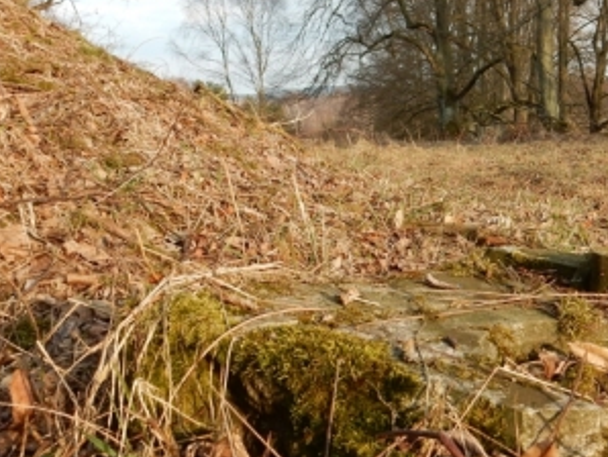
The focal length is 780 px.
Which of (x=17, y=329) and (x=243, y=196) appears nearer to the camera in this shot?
(x=17, y=329)

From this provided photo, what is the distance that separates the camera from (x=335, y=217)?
4.49 m

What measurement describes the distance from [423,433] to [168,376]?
74cm

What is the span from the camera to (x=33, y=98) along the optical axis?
483 cm

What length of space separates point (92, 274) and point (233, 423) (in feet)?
4.72

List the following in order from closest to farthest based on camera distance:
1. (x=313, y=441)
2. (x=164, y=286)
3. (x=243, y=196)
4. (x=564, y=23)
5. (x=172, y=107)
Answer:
(x=313, y=441)
(x=164, y=286)
(x=243, y=196)
(x=172, y=107)
(x=564, y=23)

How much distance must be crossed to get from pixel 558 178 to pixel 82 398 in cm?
711

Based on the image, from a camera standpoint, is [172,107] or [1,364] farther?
[172,107]

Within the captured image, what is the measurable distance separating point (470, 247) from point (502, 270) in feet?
3.47

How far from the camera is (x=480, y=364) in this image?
1991 millimetres

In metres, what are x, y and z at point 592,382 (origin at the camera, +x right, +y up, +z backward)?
(0.73, -0.39, -1.90)

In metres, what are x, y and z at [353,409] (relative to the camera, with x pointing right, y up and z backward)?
(0.12, -0.43, -1.87)

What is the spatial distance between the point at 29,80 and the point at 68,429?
3.48 meters

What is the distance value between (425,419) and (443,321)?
59 centimetres

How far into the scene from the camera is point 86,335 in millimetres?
2525

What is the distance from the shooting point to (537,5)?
19967 mm

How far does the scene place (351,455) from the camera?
179 cm

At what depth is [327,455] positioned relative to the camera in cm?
182

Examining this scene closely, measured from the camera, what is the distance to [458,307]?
2.44 meters

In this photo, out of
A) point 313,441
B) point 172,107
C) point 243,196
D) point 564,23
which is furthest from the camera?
point 564,23

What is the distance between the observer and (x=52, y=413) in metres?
2.09

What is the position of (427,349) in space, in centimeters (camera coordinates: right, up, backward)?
(33, -32, -204)

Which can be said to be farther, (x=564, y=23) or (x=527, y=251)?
(x=564, y=23)
